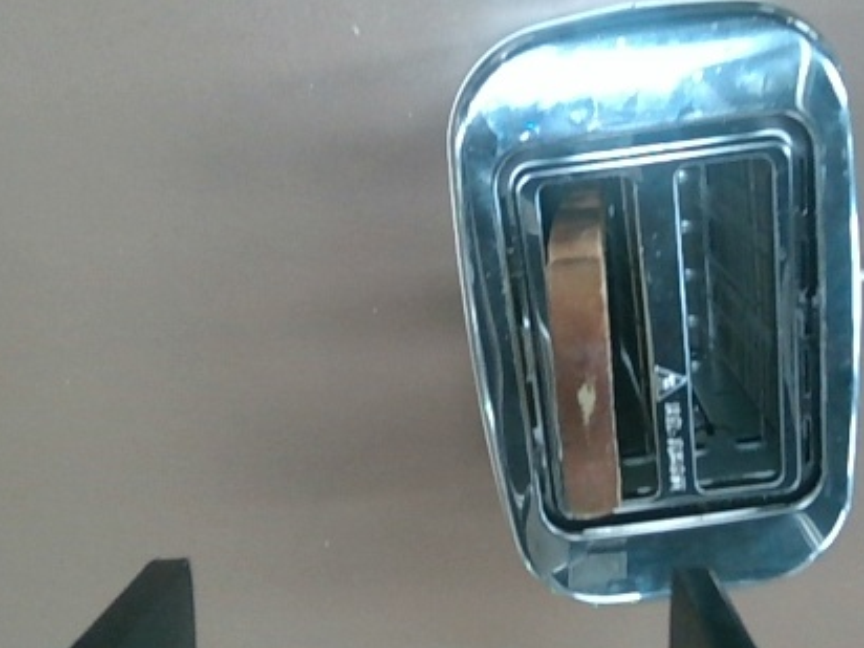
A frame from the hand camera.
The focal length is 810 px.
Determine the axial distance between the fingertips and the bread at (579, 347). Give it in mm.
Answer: Moving straight along its axis, the tool tip reaches the level of the bread at (579, 347) after 115 mm.
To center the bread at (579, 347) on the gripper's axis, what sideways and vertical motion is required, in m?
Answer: To line the gripper up with the bread at (579, 347) in its own frame, it should move 0.041 m to the right and 0.027 m up.
